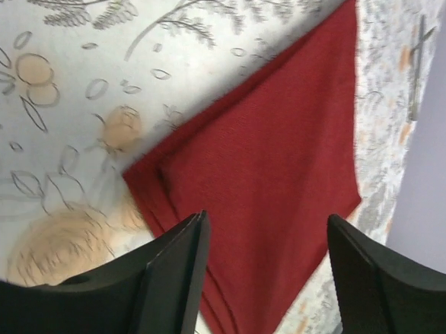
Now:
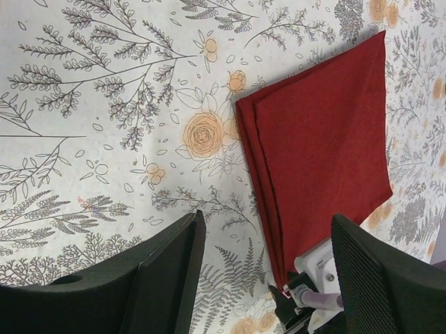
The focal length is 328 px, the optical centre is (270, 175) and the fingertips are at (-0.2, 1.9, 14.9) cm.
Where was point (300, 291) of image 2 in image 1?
out of view
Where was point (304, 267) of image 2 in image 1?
out of view
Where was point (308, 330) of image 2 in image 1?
out of view
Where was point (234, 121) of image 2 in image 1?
[127, 203]
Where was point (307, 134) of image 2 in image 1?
[259, 172]
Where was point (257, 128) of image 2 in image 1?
[171, 202]
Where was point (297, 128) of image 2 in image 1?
[243, 170]
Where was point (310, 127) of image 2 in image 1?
[263, 161]
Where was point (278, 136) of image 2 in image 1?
[215, 194]
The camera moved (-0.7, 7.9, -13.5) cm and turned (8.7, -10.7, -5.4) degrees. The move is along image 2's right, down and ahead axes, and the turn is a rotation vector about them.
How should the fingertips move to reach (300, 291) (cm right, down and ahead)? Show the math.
Match in image 1: out of view, so can't triangulate
Depth by eye ~ 22.4 cm
Right of the camera = (x - centre x) * depth / focal length = (300 - 270) * 22.4 / 328 = 2.0 cm
Down from the camera = (y - centre y) * depth / focal length = (291 - 175) * 22.4 / 328 = 7.9 cm
From the fingertips = (right, down, depth) - fingertips = (2.0, 7.9, 22.4) - (-0.2, 1.9, 14.9) = (2.2, 6.0, 7.5) cm
If I closed now, would that point be between the fingertips? no
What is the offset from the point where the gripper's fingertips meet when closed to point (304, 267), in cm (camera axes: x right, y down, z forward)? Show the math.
Match in image 1: out of view, so can't triangulate
Depth by eye ~ 22.9 cm
Right of the camera = (x - centre x) * depth / focal length = (304 - 270) * 22.9 / 328 = 2.4 cm
Down from the camera = (y - centre y) * depth / focal length = (267 - 175) * 22.9 / 328 = 6.4 cm
From the fingertips = (right, down, depth) - fingertips = (2.4, 6.4, 22.9) - (-0.2, 1.9, 14.9) = (2.6, 4.5, 8.0) cm
If I closed now, would that point be between the fingertips? no
